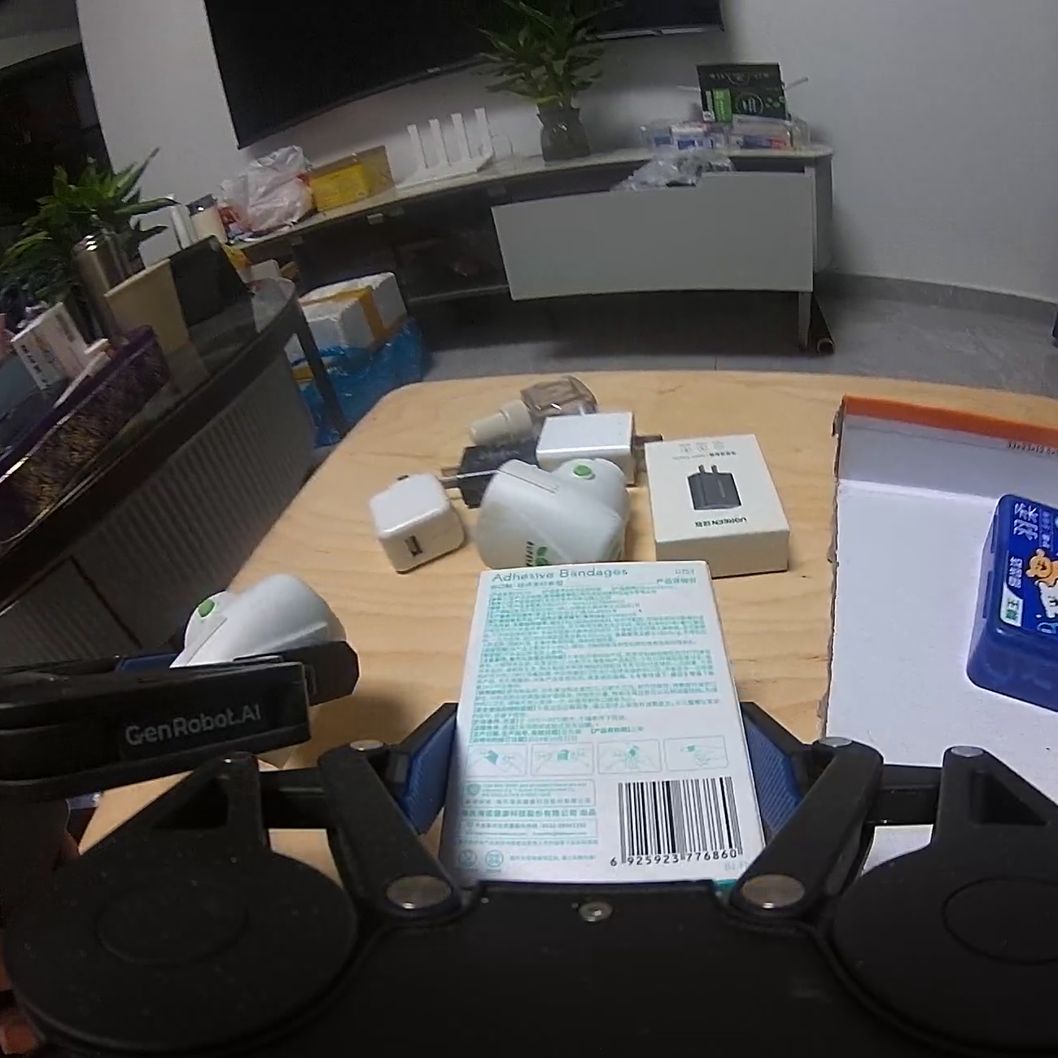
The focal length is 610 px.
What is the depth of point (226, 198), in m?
1.04
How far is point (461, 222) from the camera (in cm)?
114.5
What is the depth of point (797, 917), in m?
0.05
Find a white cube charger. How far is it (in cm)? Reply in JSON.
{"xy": [413, 526], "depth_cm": 27.7}
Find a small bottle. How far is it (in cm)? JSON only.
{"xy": [539, 408], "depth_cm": 33.5}
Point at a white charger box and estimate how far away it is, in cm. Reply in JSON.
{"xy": [714, 501], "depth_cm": 25.5}
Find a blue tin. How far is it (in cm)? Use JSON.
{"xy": [1044, 603], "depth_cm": 17.6}
